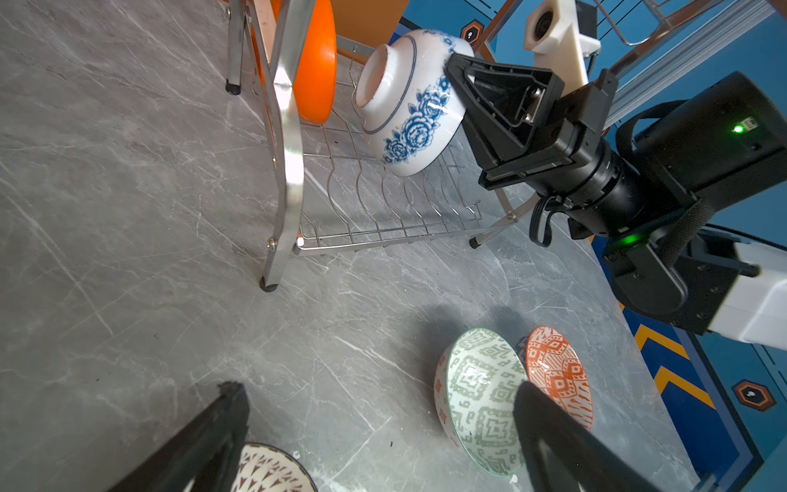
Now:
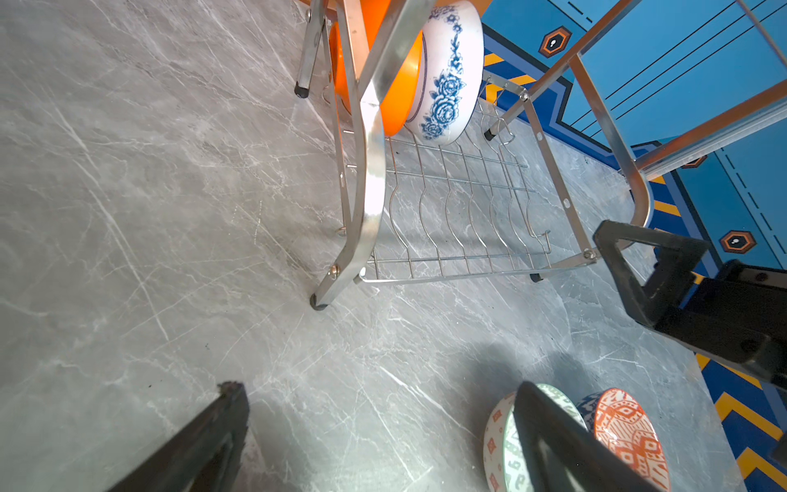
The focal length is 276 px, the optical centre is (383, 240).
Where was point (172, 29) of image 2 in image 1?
[85, 31]
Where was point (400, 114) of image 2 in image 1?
[325, 100]
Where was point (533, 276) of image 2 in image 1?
[471, 242]
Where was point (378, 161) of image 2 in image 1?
[296, 136]
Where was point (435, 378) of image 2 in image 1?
[388, 340]
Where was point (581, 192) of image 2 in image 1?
hidden
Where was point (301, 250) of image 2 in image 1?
[246, 238]
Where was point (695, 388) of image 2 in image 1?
[617, 323]
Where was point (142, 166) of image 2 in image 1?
[65, 169]
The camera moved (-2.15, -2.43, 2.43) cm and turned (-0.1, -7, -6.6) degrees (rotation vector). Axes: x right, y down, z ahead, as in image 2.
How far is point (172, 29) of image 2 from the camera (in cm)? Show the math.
In image 1: (85, 31)
Lens distortion: small, but non-square pixels can throw off triangulation
Depth ≈ 27.7 cm
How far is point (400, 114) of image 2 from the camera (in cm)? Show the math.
In image 1: (325, 100)
Lens distortion: small, but non-square pixels can throw off triangulation
Depth ≈ 23.2 cm
